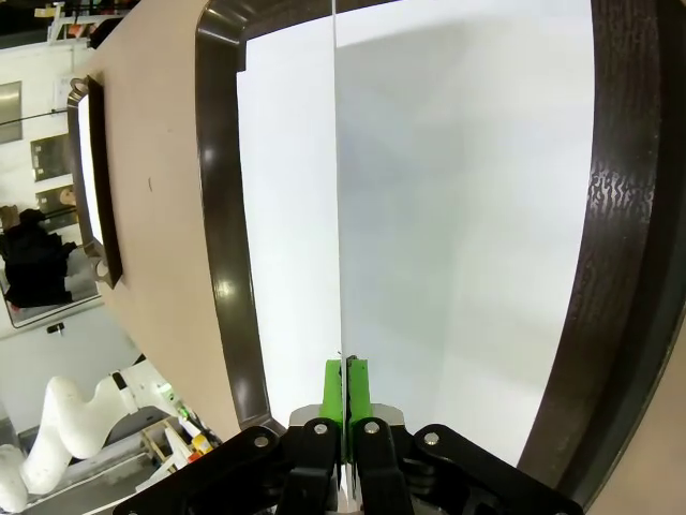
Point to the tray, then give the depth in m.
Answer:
[220, 268], 0.287 m

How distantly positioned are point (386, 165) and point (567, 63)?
0.098 meters

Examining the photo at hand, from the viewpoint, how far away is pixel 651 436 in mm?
124

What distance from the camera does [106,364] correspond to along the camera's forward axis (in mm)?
4000

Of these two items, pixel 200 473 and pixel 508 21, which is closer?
pixel 200 473

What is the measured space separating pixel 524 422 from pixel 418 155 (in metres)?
0.139

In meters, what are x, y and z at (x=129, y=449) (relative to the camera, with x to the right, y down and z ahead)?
(-2.320, 1.918, 3.362)

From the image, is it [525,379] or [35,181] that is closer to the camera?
[525,379]

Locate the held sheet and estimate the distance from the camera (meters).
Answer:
(336, 214), 0.217 meters

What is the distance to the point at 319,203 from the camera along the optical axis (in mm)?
223

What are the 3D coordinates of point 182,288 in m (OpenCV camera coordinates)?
(-0.191, 0.022, 0.425)

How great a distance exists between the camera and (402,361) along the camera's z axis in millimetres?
212

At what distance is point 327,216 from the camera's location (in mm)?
222

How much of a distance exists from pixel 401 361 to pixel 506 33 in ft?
0.569

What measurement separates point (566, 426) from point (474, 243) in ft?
0.322

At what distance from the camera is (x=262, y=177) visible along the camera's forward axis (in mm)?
253

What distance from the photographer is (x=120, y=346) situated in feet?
13.561

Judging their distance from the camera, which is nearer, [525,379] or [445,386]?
[525,379]

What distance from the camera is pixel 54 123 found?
2979 mm
